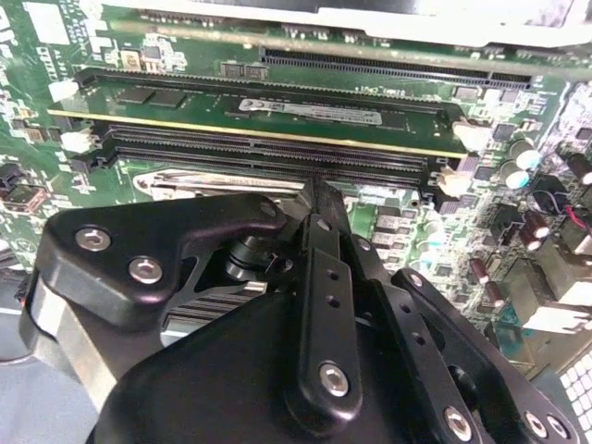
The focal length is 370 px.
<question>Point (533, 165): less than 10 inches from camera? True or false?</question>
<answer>true</answer>
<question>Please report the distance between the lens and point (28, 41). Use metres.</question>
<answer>Maybe 0.137 metres.</answer>
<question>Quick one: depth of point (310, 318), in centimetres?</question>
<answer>Maybe 7.4 centimetres.</answer>
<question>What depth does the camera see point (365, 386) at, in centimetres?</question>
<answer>7.4 centimetres, roughly.</answer>
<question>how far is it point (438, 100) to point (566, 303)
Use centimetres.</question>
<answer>Straight line: 10.9 centimetres.</answer>
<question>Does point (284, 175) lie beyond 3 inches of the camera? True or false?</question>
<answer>true</answer>
